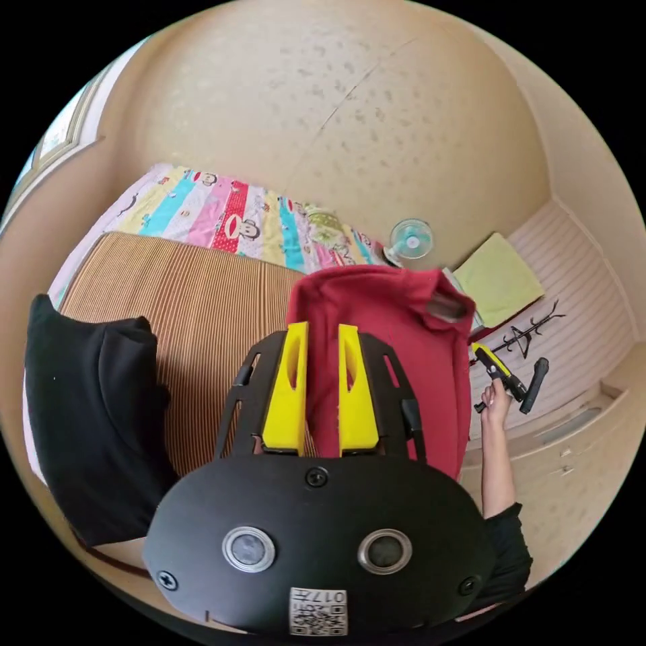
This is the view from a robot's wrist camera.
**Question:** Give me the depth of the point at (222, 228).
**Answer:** Roughly 89 cm

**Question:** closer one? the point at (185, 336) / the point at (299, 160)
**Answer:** The point at (185, 336)

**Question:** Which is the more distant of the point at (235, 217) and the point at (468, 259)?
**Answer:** The point at (468, 259)

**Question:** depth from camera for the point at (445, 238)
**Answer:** Roughly 220 cm

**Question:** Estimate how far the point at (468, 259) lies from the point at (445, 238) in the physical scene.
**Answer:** Roughly 75 cm

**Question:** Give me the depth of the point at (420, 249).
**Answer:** Roughly 183 cm

